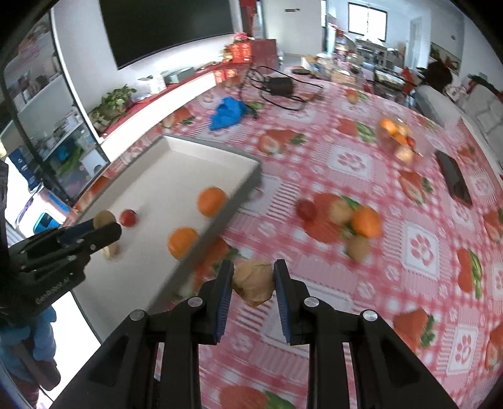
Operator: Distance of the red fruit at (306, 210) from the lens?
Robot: ~20.9 centimetres
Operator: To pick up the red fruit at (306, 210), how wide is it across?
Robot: ~2.4 centimetres
